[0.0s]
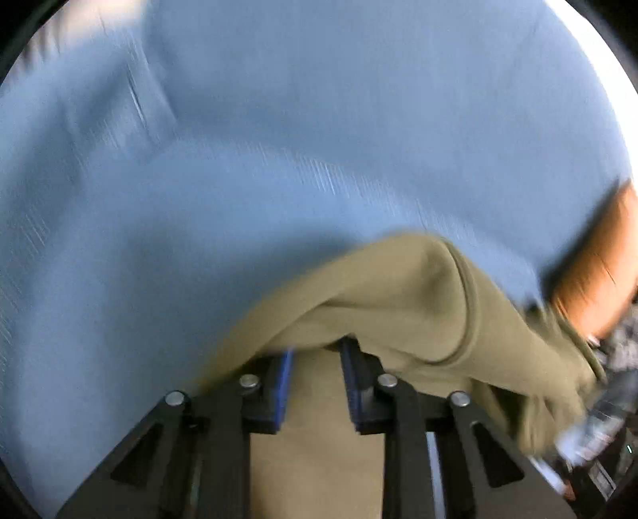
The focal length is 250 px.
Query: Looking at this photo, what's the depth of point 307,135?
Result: Maybe 10.5 inches.
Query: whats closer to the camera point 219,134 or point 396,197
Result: The closer one is point 219,134.
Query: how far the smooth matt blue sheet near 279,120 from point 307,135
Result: Somewhere around 1.5 inches.
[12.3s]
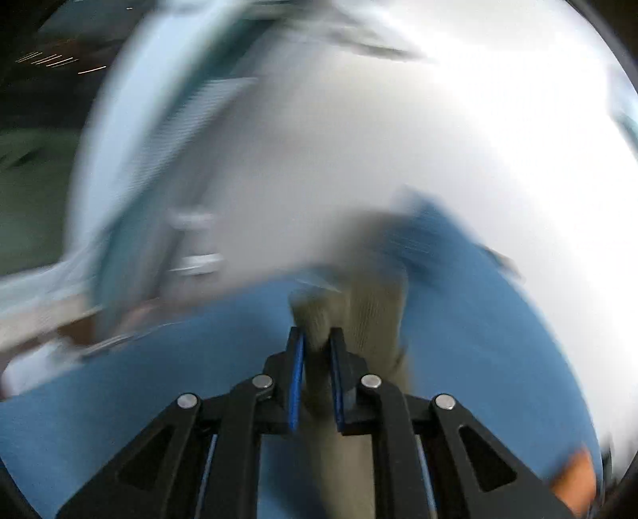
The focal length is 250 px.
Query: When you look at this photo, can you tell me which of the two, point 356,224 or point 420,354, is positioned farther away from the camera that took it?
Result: Point 356,224 is further.
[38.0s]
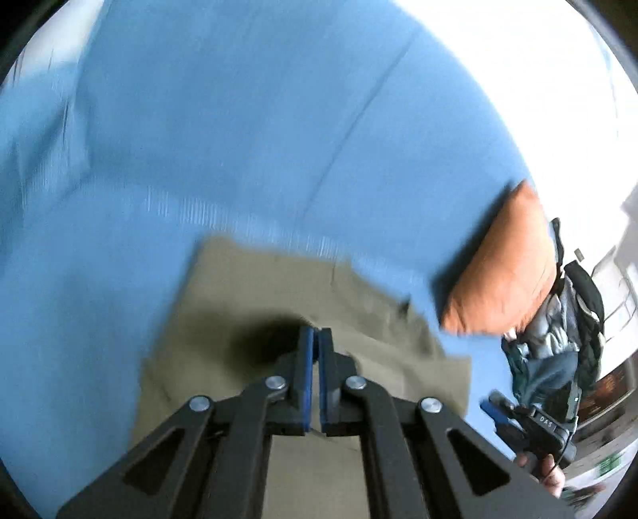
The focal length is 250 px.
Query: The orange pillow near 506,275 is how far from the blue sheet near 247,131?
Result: Looks like 24.5 inches.
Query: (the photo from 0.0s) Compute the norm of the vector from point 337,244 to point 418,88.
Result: ~8.2 inches
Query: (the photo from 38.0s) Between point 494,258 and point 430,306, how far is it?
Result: I get 8.0 inches.
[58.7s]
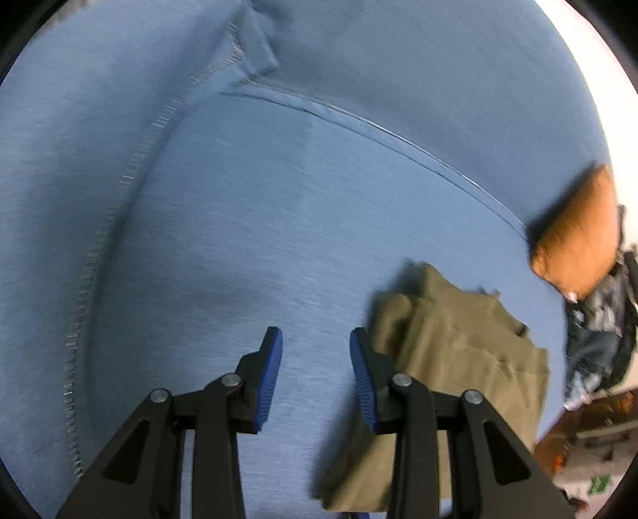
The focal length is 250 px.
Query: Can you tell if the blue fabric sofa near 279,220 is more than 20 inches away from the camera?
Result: Nope
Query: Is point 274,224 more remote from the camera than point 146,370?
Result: Yep
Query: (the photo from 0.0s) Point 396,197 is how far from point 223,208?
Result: It comes to 9.0 inches.
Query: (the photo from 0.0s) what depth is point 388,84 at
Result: 8.1 inches, roughly.
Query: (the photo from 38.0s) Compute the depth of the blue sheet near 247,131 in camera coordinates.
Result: Looks like 12.3 inches.
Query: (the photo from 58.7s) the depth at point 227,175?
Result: Depth: 9.3 inches.
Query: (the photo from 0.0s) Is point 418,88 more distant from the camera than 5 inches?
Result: Yep
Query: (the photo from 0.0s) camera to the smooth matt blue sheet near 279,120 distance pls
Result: Roughly 9.9 inches.
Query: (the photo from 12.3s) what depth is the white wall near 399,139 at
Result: It's 18.2 inches away.
